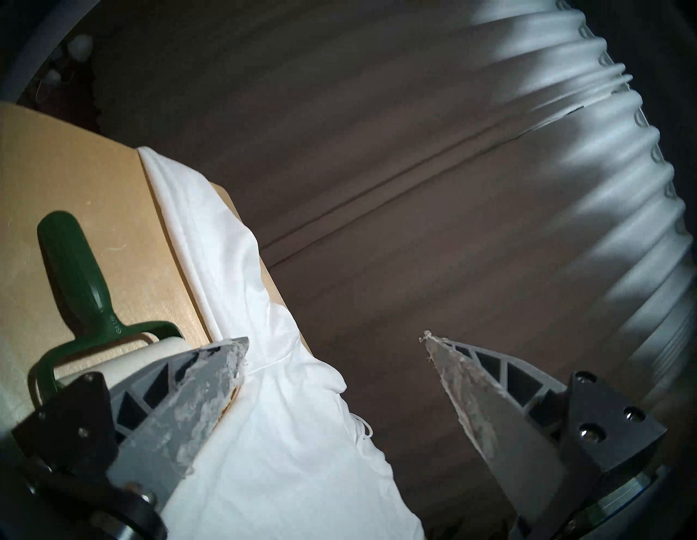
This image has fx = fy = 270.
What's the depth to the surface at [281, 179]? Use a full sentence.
Looking through the camera, the surface at [281, 179] is about 108.3 centimeters away.
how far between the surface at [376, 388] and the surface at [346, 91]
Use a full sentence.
The Euclidean distance from the surface at [376, 388] to the surface at [346, 91] measures 128.5 centimeters.
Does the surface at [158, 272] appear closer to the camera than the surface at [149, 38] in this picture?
Yep
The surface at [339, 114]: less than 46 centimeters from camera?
Nope
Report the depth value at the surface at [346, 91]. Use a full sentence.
Measured from the camera, the surface at [346, 91] is 104.7 centimeters away.
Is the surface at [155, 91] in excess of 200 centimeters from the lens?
Nope
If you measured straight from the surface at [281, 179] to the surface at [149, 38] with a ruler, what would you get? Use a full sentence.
Going straight from the surface at [281, 179] to the surface at [149, 38] covers 114.4 centimeters.
